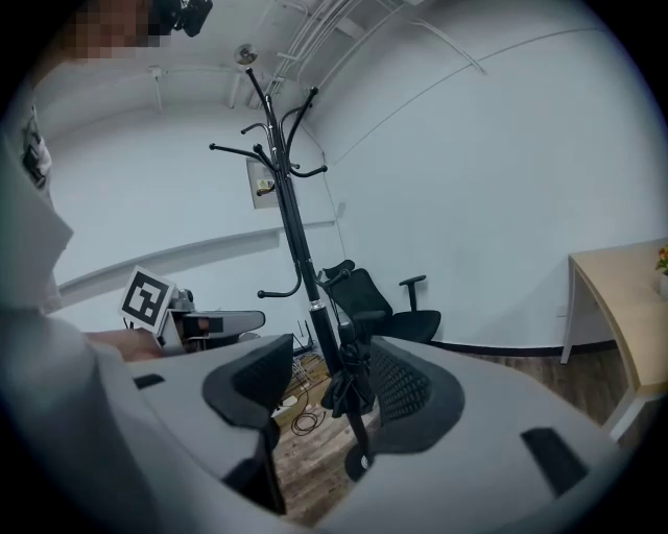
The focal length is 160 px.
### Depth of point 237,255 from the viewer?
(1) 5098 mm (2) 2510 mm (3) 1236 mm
3

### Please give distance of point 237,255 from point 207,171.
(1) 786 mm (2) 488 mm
1

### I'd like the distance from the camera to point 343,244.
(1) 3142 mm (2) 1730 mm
2

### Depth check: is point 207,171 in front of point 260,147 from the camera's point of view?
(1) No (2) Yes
1

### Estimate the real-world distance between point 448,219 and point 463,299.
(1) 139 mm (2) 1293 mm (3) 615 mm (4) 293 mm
3

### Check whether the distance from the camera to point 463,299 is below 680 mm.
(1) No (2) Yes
1

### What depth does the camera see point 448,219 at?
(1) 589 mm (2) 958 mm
2

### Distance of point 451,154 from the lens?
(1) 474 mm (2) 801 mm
2

